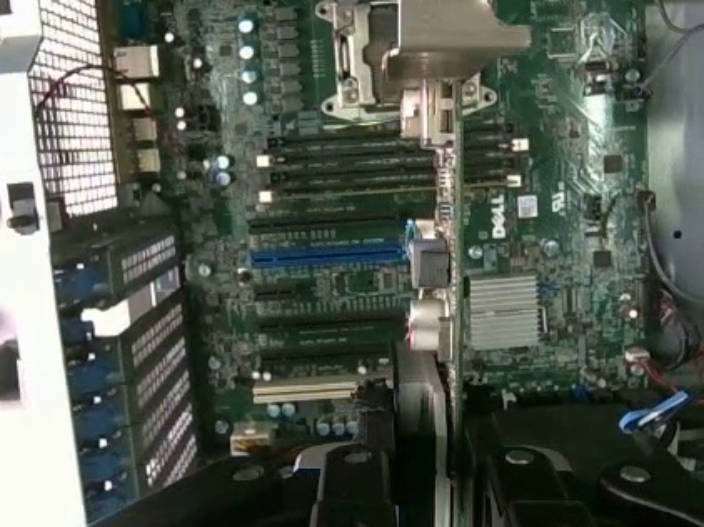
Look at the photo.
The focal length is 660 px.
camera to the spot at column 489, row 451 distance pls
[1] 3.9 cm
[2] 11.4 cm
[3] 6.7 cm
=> 2
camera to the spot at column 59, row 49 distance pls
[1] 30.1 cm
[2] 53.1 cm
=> 1
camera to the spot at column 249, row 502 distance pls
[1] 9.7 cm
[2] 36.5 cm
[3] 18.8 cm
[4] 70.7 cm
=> 1
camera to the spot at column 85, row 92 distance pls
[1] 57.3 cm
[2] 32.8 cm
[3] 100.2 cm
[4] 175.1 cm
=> 2
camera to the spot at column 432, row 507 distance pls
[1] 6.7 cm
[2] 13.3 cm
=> 2
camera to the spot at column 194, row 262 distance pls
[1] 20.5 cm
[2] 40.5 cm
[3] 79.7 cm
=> 2
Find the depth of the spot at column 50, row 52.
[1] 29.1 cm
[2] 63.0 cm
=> 1
